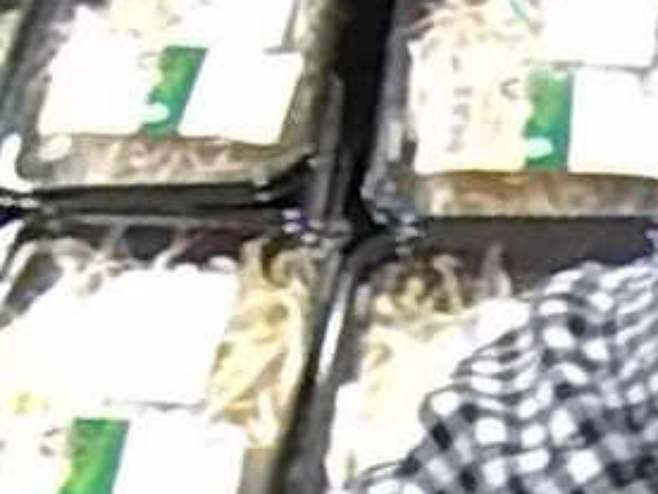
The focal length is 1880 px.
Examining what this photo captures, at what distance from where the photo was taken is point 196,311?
0.639 metres

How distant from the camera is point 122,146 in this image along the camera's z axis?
2.298 ft

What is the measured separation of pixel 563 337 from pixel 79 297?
33.4cm

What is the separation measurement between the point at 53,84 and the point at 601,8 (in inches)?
8.56

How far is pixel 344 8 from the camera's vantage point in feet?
2.488

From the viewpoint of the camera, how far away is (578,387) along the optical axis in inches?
13.38

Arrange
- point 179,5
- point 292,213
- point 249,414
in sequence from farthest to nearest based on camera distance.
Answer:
point 179,5 → point 292,213 → point 249,414

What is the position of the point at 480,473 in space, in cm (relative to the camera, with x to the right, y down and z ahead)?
(2.8, 4.2, 35.2)

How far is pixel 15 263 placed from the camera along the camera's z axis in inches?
26.43

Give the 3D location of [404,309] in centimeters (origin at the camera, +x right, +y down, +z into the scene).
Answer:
(2.6, 2.1, 65.0)

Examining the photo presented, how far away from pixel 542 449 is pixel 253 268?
33.0cm

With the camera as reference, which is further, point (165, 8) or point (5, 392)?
point (165, 8)

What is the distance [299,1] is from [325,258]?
0.148m

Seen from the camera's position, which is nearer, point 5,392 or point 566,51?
point 5,392

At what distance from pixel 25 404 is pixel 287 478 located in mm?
93

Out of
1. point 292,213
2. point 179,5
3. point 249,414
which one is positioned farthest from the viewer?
point 179,5

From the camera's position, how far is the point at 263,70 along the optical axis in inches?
28.60

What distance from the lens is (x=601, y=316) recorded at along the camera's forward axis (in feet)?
1.183

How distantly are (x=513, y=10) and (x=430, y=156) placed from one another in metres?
0.096

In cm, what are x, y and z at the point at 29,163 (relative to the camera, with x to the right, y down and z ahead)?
(-11.1, -3.1, 70.3)

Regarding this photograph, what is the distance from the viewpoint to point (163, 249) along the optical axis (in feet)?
2.189

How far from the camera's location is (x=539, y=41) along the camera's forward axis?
0.723 meters

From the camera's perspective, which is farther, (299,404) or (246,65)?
(246,65)
